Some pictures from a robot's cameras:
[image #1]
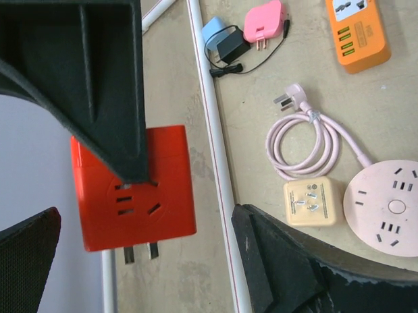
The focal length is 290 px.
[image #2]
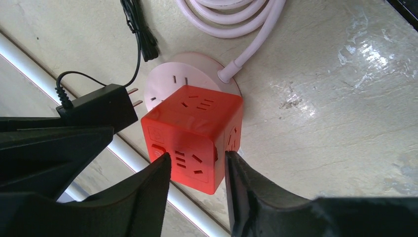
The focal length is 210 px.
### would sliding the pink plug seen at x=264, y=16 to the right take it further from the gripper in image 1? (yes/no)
yes

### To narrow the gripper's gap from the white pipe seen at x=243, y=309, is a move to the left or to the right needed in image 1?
right

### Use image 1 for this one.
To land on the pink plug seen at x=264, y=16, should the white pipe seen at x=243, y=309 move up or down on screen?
up

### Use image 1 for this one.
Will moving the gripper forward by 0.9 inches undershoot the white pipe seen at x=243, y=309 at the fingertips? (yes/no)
yes

